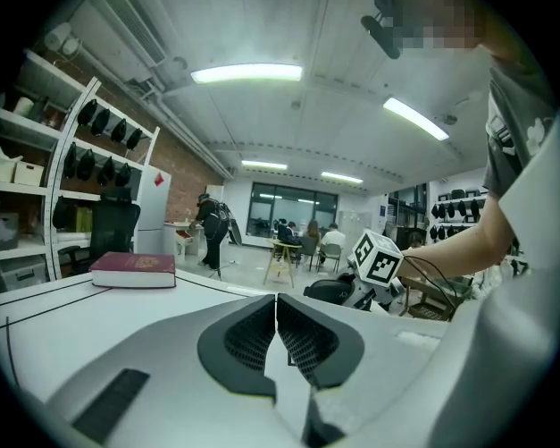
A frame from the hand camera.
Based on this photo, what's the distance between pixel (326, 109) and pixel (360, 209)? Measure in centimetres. 403.9
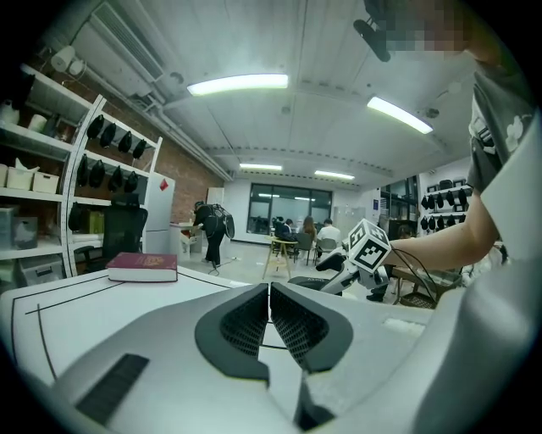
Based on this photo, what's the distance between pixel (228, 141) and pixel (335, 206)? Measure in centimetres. 419.5
